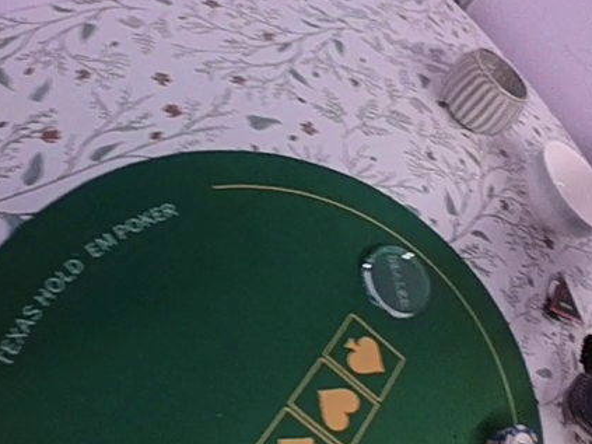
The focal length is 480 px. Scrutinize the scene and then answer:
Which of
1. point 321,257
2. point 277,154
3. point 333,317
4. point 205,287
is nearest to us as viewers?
point 205,287

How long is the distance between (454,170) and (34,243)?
41.2cm

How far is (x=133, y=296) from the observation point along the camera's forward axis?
0.29 meters

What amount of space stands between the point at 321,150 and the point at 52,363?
28.8cm

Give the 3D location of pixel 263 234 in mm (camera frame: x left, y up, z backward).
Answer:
(24, -9, -358)

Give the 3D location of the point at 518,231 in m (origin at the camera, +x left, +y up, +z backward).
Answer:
(-0.248, -0.008, -0.493)

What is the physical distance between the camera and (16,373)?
0.785 ft

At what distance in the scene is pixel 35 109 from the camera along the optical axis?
0.34 meters

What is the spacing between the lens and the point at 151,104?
1.260 feet

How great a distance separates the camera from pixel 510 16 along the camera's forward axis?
2.493 feet

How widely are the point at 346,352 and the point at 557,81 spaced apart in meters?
0.67

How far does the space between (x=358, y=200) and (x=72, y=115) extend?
252 millimetres

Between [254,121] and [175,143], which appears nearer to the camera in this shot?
[175,143]

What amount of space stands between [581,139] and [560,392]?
19.91 inches

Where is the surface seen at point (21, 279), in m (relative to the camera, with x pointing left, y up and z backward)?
(0.175, -0.035, -0.269)

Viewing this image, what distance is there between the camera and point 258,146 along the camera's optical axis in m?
0.40

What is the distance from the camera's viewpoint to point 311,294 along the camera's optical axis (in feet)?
1.14

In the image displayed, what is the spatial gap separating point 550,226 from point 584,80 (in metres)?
0.38

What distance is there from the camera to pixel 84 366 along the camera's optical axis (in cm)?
25.9

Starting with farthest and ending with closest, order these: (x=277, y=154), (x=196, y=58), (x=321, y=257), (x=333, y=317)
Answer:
(x=196, y=58) → (x=277, y=154) → (x=321, y=257) → (x=333, y=317)

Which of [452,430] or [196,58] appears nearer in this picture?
[452,430]

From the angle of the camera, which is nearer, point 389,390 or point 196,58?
point 389,390

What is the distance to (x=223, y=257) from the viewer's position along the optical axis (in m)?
0.34
